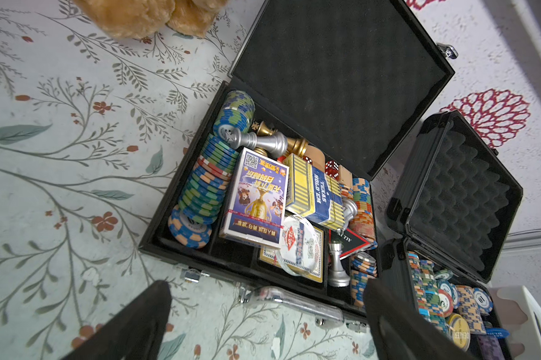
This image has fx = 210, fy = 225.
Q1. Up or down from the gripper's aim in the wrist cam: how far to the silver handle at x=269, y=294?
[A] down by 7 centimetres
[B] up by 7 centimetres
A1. A

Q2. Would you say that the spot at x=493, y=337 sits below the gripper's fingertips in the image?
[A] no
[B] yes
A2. B

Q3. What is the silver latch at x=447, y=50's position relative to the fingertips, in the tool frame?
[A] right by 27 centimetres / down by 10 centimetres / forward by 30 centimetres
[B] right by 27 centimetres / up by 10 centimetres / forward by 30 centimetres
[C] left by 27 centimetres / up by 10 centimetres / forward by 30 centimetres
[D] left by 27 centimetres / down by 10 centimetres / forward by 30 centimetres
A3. B

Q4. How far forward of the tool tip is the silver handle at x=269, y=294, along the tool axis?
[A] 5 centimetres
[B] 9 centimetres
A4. A

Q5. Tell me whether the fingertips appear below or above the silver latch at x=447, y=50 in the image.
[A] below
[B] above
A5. A

